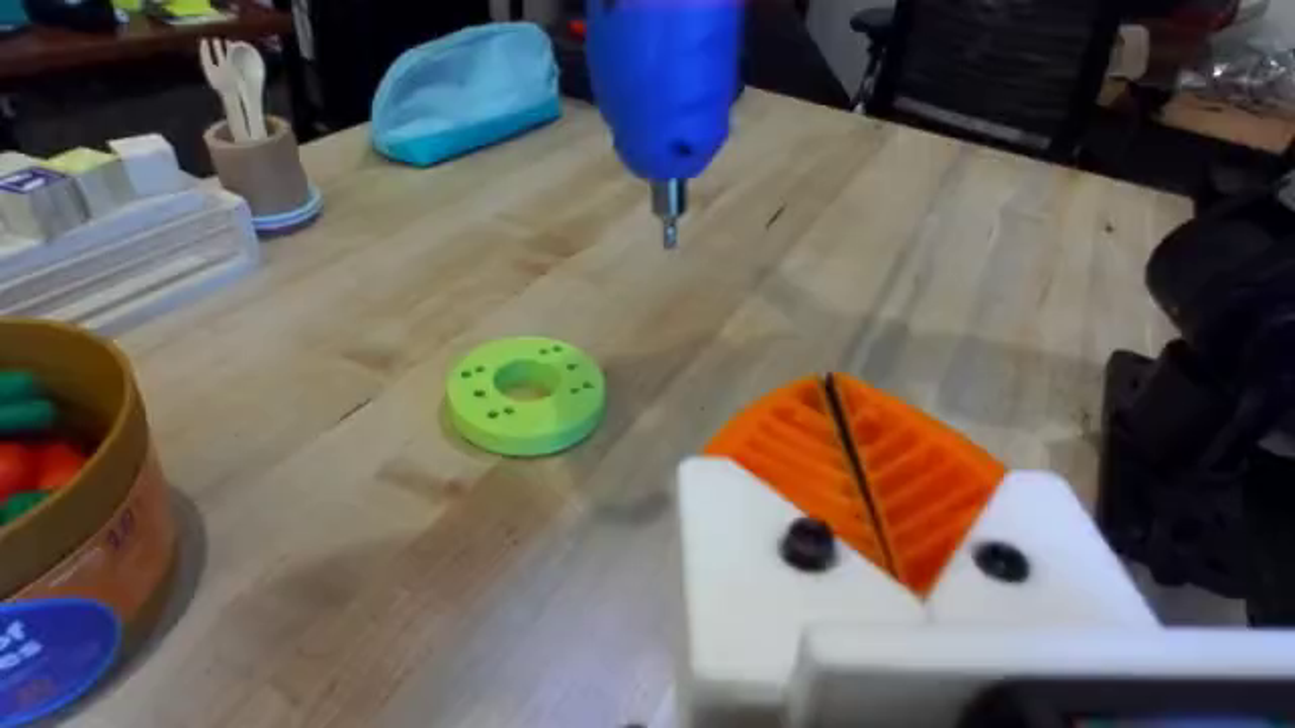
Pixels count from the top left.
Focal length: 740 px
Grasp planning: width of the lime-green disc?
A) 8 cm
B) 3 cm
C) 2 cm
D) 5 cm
A)
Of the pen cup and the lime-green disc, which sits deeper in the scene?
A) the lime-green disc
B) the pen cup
B)
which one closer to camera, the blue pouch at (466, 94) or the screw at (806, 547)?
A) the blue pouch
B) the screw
B)
